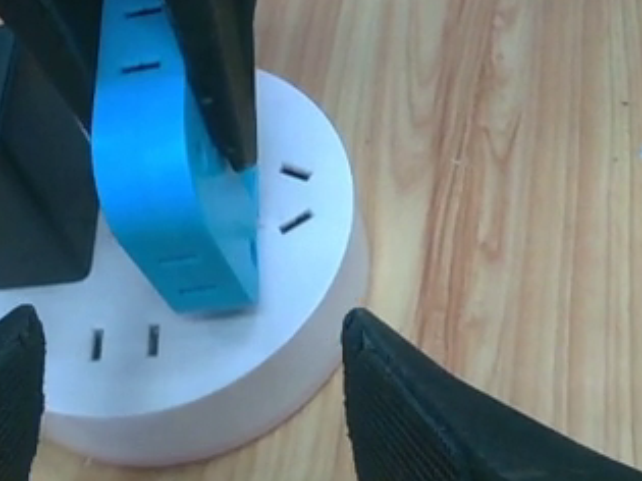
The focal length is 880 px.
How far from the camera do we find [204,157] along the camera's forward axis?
15.0cm

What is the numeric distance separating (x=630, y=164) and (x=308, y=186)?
8.2 centimetres

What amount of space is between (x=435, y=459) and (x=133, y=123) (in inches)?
3.04

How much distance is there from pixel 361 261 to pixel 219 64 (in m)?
0.079

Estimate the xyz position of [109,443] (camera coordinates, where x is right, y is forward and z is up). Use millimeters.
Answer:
(-45, 184, -43)

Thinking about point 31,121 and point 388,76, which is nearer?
point 31,121

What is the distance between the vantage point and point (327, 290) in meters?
0.187

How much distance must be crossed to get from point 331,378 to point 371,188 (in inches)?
2.14

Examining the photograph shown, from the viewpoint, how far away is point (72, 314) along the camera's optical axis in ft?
0.624

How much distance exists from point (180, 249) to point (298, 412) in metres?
0.063

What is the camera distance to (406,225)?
0.740ft

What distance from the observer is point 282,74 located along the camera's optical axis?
0.262 meters

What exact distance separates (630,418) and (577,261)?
0.127 ft

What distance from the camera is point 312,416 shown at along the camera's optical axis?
0.659 ft

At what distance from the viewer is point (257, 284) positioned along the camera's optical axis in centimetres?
17.5

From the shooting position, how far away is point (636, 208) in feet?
0.716

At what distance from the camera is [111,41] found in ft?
0.488

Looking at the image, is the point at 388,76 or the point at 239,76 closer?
the point at 239,76

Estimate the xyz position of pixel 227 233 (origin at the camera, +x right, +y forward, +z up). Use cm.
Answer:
(-1.7, 15.7, 0.1)

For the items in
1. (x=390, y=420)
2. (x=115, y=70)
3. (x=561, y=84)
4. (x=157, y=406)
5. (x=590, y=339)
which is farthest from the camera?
(x=561, y=84)

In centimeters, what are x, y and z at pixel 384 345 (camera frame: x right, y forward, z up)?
(0.8, 12.3, -1.4)

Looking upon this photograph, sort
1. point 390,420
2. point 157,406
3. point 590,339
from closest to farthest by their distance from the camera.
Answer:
point 390,420 → point 157,406 → point 590,339

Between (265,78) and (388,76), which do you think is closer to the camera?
(265,78)
